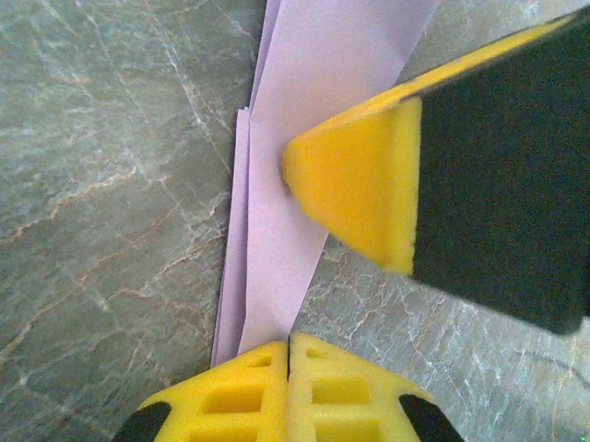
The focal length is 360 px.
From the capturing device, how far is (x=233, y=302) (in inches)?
3.40

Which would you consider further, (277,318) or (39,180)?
(277,318)

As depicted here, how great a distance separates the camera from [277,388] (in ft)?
0.219

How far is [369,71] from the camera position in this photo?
11.3cm

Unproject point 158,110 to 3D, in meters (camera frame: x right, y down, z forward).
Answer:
(-0.027, -0.023, 0.075)

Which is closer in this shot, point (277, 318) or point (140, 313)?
point (140, 313)

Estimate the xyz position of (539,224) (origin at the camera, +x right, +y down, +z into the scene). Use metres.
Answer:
(0.043, 0.000, 0.061)

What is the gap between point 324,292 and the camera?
106 millimetres

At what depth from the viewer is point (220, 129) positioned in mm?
84

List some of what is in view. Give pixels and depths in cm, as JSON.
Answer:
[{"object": "lilac paper", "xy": [277, 239], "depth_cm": 9.4}, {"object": "bench", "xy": [111, 230], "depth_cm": 6.9}]

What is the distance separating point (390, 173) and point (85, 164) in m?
0.056

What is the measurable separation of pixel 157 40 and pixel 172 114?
15mm

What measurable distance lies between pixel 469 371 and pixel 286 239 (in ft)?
0.416

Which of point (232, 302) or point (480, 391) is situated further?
point (480, 391)

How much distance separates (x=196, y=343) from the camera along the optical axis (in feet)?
0.265

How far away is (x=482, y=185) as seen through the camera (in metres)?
0.062

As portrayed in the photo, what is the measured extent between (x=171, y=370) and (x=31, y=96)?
2.31 inches

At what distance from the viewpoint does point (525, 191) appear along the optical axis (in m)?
0.060
